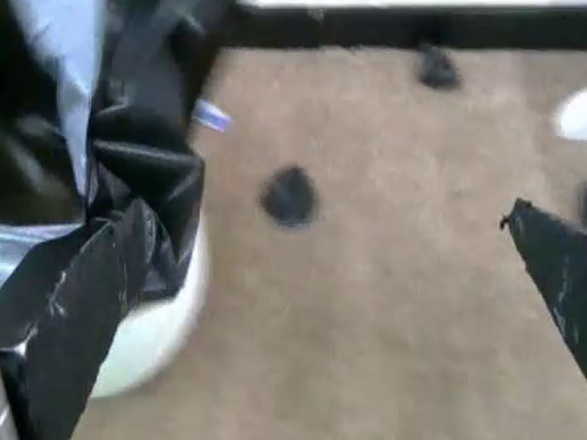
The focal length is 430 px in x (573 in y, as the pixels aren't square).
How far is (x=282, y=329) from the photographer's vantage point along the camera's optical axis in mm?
414

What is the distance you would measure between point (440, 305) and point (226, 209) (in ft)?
0.756

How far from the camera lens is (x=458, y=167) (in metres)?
0.472

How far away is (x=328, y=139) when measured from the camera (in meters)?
0.501

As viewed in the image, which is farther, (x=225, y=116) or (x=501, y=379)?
(x=225, y=116)

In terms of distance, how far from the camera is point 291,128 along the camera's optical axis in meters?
0.511

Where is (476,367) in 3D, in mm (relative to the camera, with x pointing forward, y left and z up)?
(384, -161, -97)

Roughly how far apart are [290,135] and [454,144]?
18.6cm

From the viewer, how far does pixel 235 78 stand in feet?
1.815

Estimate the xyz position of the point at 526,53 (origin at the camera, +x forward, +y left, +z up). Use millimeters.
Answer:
(519, -281, 151)

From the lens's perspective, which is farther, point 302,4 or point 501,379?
point 302,4

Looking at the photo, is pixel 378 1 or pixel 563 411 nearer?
pixel 563 411

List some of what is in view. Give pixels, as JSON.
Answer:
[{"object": "bag", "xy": [126, 175]}]

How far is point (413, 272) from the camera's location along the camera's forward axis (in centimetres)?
42.7

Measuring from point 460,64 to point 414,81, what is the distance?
59mm

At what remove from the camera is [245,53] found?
566mm

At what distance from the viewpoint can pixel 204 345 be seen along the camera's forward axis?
16.11 inches

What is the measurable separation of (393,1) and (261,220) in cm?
24.8
